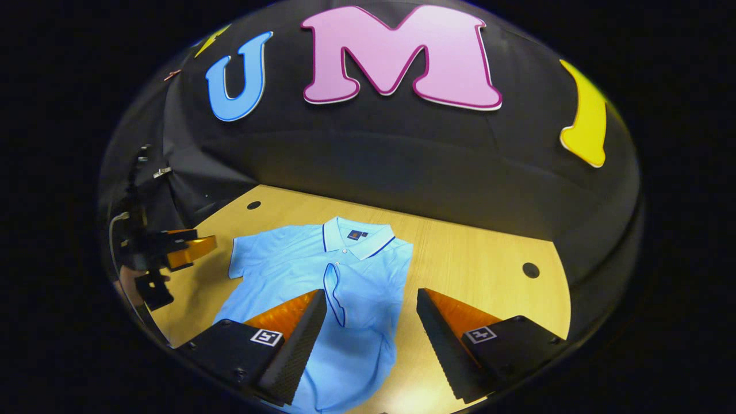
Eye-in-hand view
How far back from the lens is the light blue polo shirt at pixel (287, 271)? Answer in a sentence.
It's 324 mm away.
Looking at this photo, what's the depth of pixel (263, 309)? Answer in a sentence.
The depth is 245 mm.
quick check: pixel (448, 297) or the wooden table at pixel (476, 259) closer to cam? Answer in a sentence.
The closer one is pixel (448, 297).
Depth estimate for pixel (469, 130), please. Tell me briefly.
Depth: 255 mm.
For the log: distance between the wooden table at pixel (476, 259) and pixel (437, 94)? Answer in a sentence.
It's about 372 mm.
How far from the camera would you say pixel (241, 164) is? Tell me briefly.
About 544 mm from the camera.
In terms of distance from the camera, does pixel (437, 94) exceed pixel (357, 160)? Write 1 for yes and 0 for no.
0
